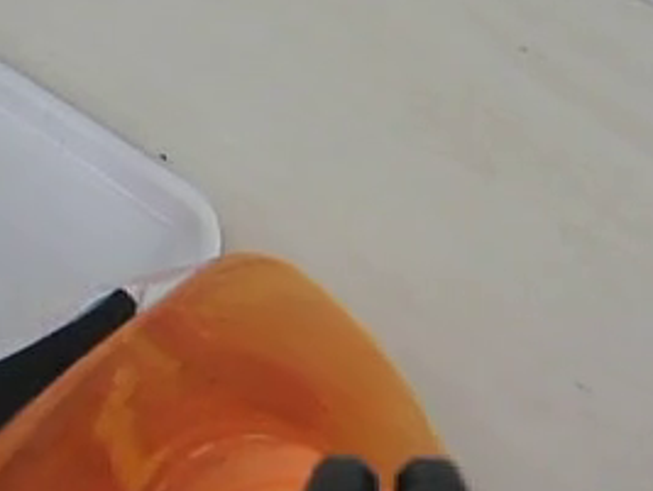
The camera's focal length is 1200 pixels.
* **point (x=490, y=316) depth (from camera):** 41.9 cm
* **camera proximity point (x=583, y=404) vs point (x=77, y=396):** point (x=77, y=396)
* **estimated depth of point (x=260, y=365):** 24.4 cm
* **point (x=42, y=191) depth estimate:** 45.5 cm
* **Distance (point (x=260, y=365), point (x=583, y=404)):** 18.8 cm
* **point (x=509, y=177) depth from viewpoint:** 44.5 cm
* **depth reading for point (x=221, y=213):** 44.5 cm
